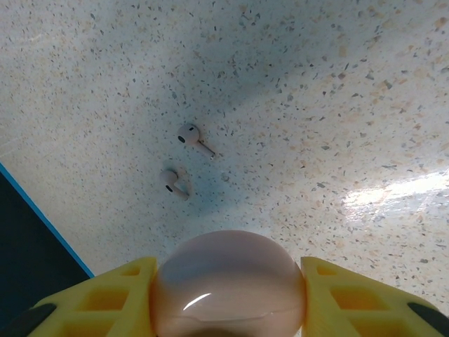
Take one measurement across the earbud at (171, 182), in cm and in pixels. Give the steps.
Actual size ≈ 3.1 cm
Opposite edges: (164, 171), (183, 199)
Size in pixels = √((183 − 164)² + (199 − 171)²) = 34 px
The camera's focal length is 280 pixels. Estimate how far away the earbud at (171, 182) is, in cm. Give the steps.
Depth = focal length × actual size / size in pixels = 280 × 3.1 / 34 = 25.5 cm
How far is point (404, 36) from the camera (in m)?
0.115
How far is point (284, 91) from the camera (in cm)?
15.4
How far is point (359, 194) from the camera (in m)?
0.162
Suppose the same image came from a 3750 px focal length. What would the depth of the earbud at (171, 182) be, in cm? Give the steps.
Depth = focal length × actual size / size in pixels = 3750 × 3.1 / 34 = 341.9 cm
